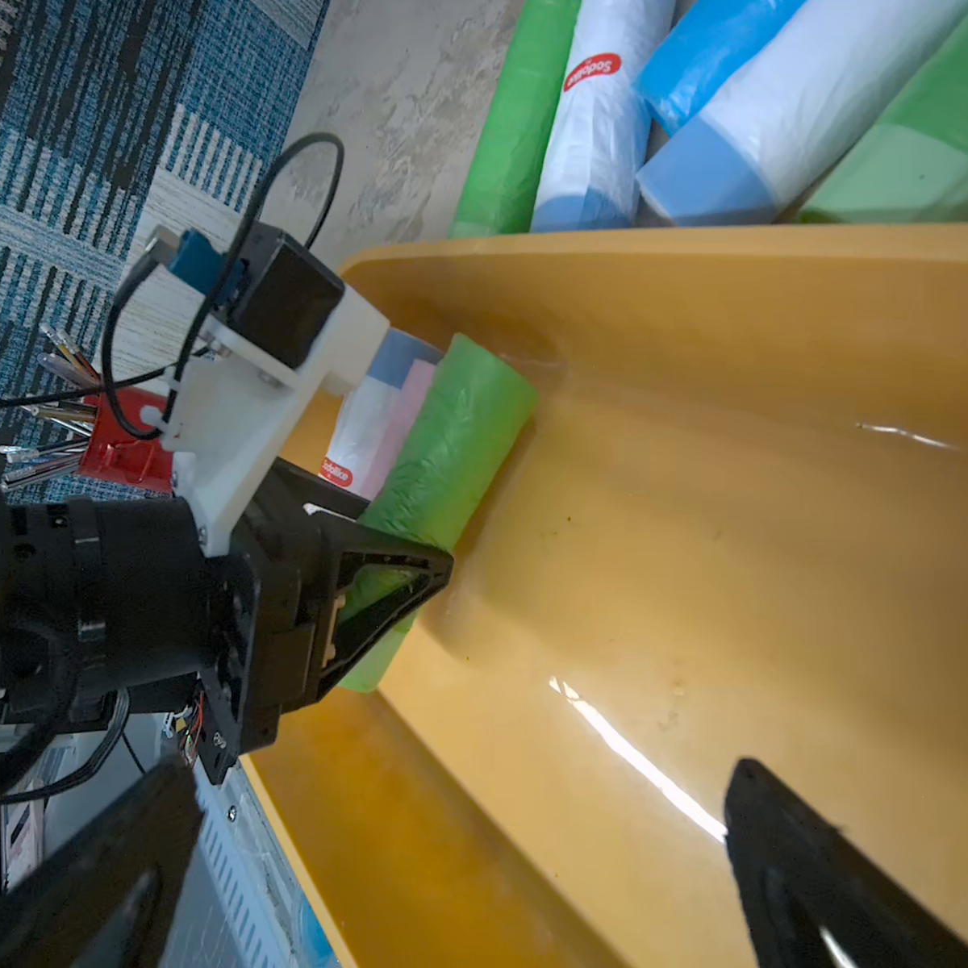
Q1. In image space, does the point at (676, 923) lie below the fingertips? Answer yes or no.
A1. Yes.

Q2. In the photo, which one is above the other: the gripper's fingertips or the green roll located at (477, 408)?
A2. The green roll located at (477, 408).

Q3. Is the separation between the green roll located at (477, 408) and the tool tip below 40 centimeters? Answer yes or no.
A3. Yes.

